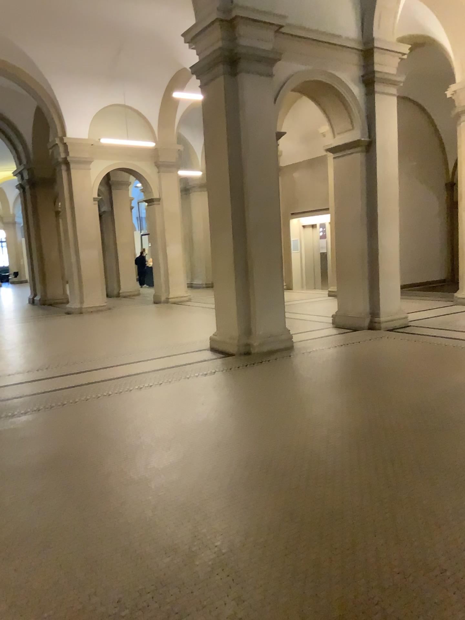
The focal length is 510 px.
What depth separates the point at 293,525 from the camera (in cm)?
282

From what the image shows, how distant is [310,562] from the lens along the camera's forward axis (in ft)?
8.20

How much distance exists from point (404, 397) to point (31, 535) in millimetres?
3319

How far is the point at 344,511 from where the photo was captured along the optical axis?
2.94m

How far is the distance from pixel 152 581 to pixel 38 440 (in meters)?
2.31

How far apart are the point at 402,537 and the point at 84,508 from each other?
1847 millimetres

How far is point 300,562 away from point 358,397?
99.6 inches

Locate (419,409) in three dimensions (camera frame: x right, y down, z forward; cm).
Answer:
(162, 91, 443)

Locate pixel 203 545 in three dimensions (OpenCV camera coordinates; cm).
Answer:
(-15, 127, 269)

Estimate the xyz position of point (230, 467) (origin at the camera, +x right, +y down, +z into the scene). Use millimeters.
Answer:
(-10, 1148, 3594)

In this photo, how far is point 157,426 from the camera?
4500 millimetres

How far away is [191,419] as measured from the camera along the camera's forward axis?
464 centimetres

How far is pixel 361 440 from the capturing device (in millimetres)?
3904

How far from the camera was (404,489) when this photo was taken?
3.15m

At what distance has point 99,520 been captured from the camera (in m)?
2.99

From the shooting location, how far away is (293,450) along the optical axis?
381 centimetres
